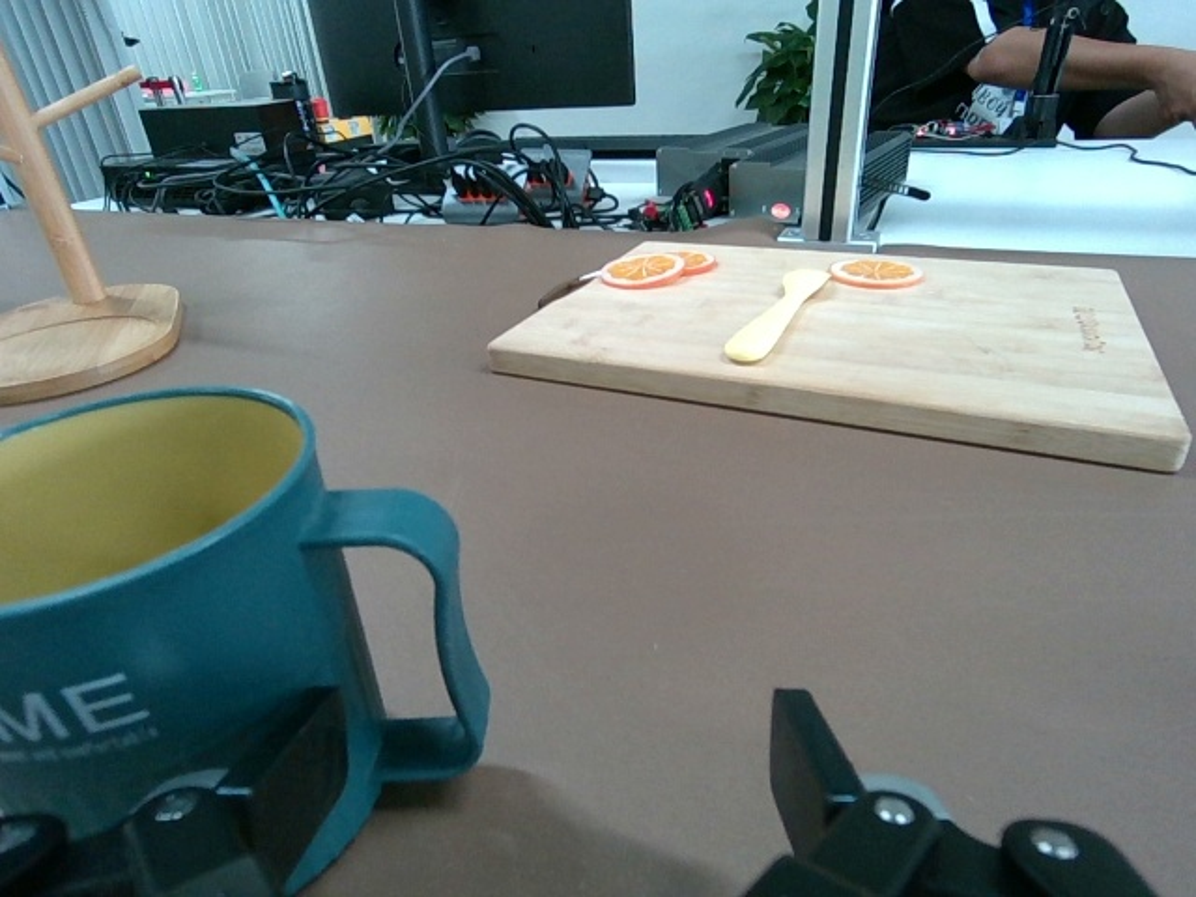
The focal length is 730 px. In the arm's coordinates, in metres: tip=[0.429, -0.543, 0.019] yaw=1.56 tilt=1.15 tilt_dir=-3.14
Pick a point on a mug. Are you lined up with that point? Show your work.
Mug: at (176, 589)
Going straight down, the gripper lands at: (568, 808)
Gap right in the picture: about -0.053 m
Gap up in the picture: about -0.025 m (as if seen from straight overhead; perspective puts the point's pixel above the landing spot)
Picture right, in the arm's axes = (cos(yaw), sin(yaw)) = (cos(1.56), sin(1.56)) = (0.011, 1.000)
Picture up, in the arm's axes = (-sin(yaw), cos(yaw)) = (-1.000, 0.011)
Move = gap right * picture right + gap up * picture up = -0.053 * (0.011, 1.000) + (-0.025) * (-1.000, 0.011) = (0.024, -0.053) m
Goal = tip + move = (0.429, -0.543) + (0.024, -0.053) = (0.453, -0.596) m
Length of the move = sqrt(0.024^2 + (-0.053)^2) = 0.058 m
Lined up (within 0.02 m)? 0.058 >= 0.02, so no
